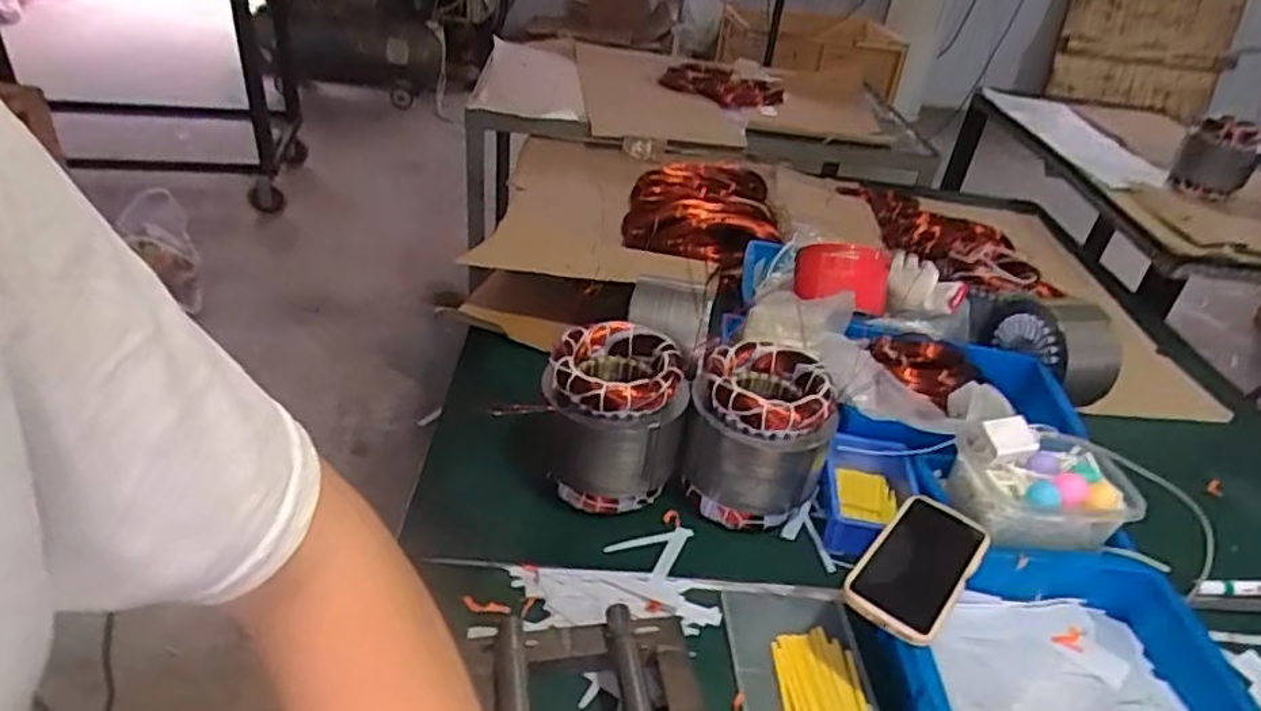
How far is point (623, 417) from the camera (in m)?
0.75
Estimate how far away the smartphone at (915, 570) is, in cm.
68.7
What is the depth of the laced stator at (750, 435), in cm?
81.7
